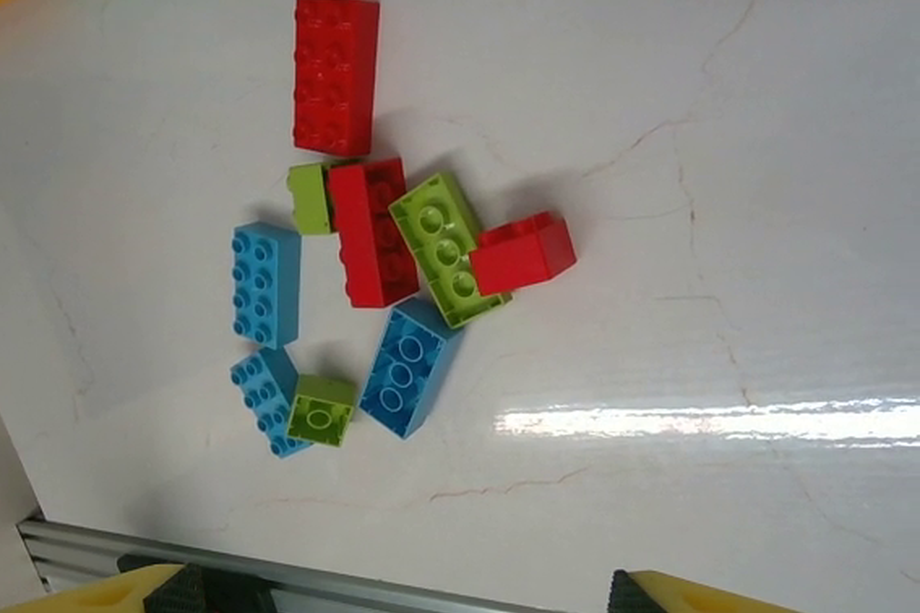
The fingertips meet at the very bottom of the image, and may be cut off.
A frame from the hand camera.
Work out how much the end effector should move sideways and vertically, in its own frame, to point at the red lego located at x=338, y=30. Aligning the claw with the red lego located at x=338, y=30 in the gripper's own frame takes 2.9 centimetres to the left and 8.0 centimetres up.
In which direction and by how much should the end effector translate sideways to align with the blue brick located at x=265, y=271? Roughly 7.4 centimetres to the left for the blue brick located at x=265, y=271.
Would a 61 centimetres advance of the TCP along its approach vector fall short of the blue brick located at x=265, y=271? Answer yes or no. No.
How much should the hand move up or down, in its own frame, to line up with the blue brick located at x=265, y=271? The up/down move of the end effector in its own frame that lines it up with the blue brick located at x=265, y=271 is 3.4 centimetres down.
